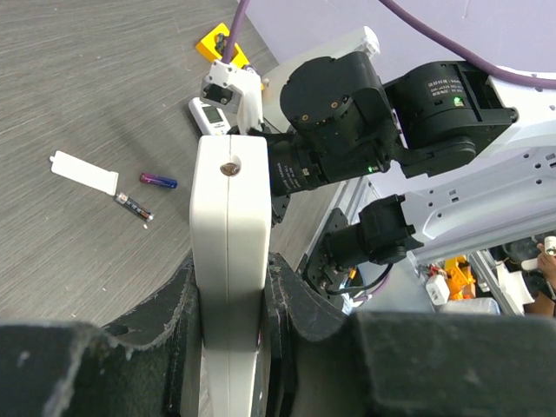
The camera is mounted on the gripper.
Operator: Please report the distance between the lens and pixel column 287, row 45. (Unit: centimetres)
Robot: 78.8
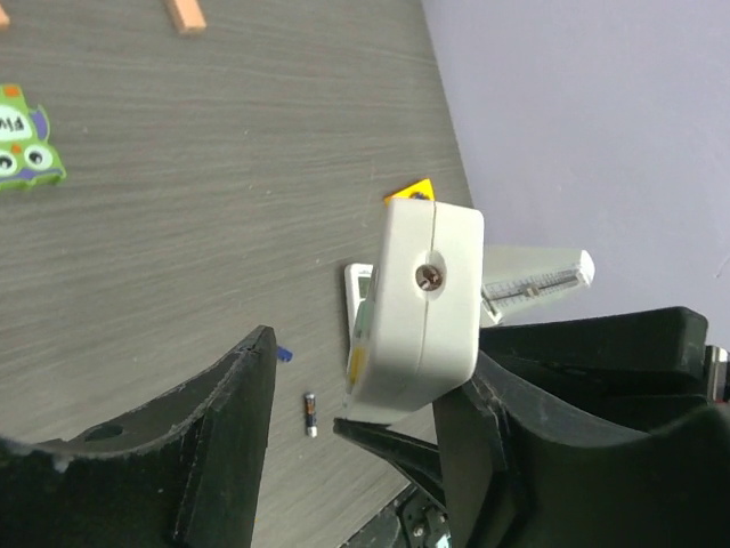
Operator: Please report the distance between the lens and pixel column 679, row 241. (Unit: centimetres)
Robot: 68.2
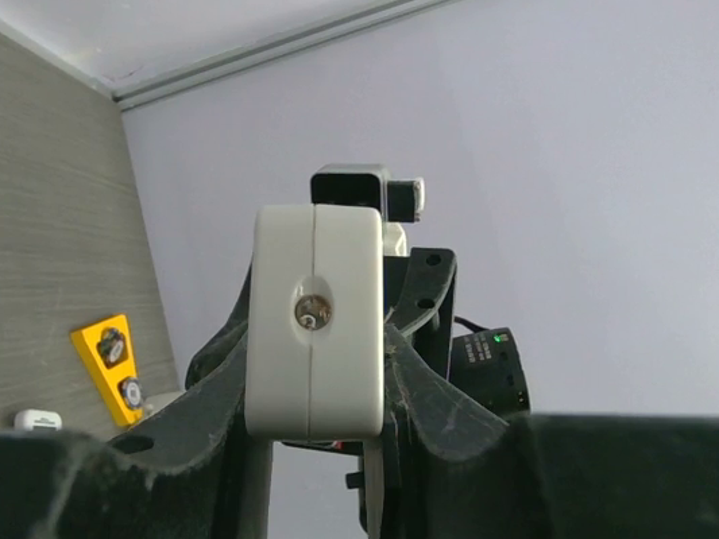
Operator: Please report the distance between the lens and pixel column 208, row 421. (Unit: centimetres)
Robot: 8.2
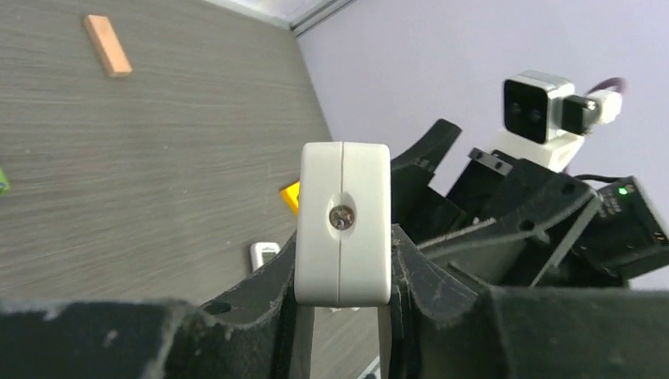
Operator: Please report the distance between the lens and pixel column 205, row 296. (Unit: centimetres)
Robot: 52.4
